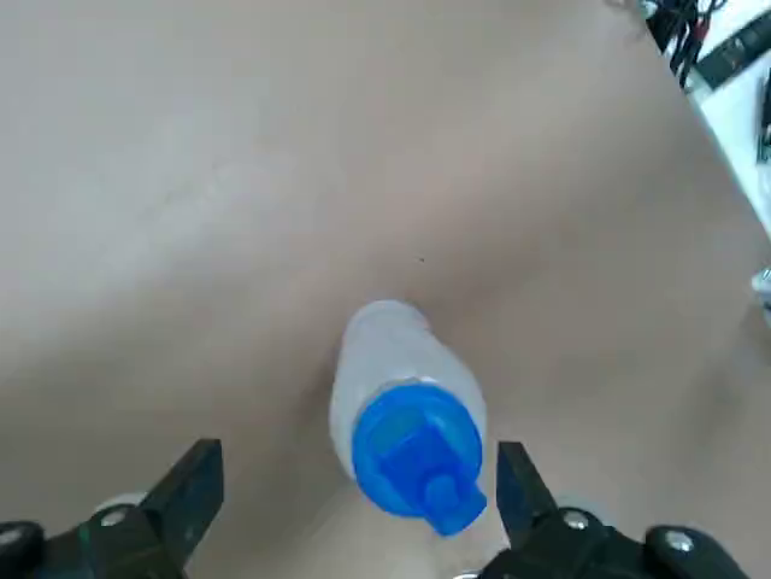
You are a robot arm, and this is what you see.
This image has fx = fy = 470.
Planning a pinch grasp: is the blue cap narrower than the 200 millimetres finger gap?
yep
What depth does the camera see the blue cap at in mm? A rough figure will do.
219 millimetres
